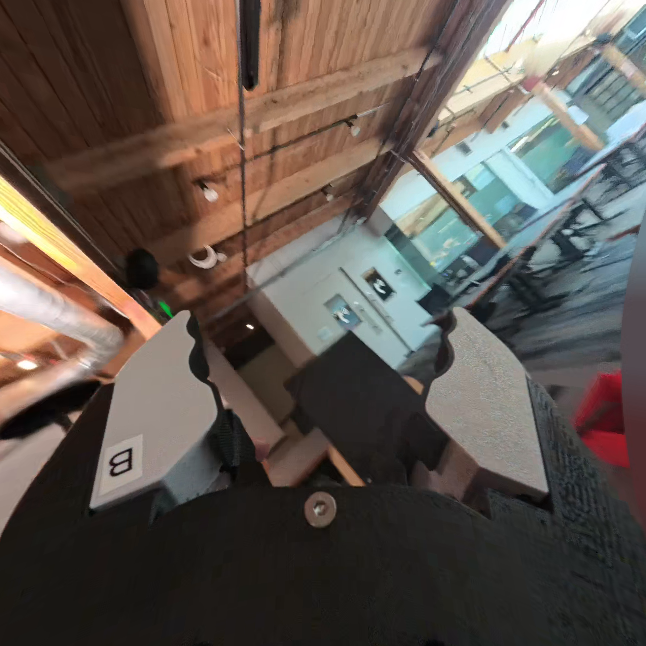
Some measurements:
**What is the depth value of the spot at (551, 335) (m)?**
2.58 meters

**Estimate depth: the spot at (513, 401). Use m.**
0.07 meters

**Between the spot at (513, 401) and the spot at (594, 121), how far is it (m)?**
7.90 meters

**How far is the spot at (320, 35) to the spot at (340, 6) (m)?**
0.24 meters

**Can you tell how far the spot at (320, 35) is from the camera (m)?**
2.40 meters

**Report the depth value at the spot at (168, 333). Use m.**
0.10 meters

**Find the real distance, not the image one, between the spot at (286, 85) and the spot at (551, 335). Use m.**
3.47 meters

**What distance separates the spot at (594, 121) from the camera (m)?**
4.98 meters

